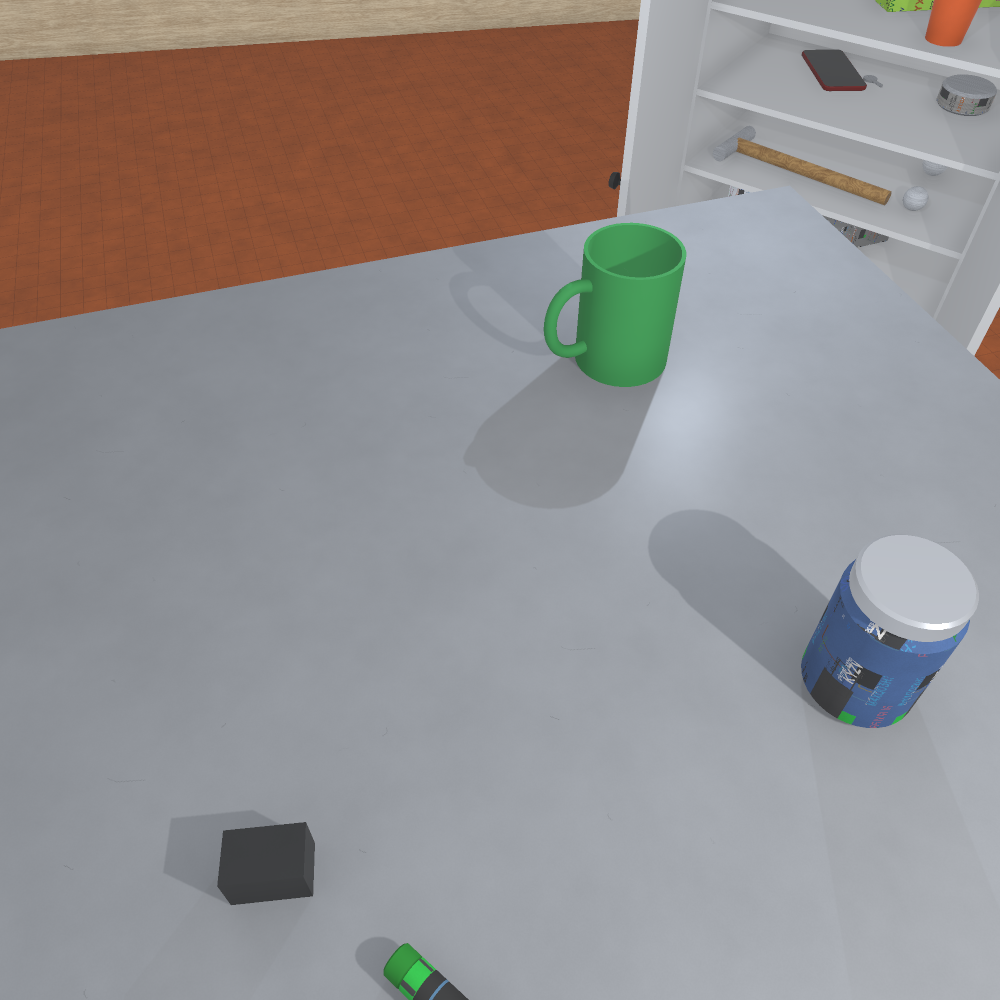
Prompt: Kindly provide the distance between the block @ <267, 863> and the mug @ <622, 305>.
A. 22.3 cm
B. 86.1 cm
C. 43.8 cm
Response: C. 43.8 cm

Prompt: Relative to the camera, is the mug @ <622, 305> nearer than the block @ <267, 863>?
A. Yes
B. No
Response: B. No

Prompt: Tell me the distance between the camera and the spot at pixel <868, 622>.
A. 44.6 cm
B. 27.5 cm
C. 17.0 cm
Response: A. 44.6 cm

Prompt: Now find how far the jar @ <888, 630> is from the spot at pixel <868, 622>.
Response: 1.1 cm

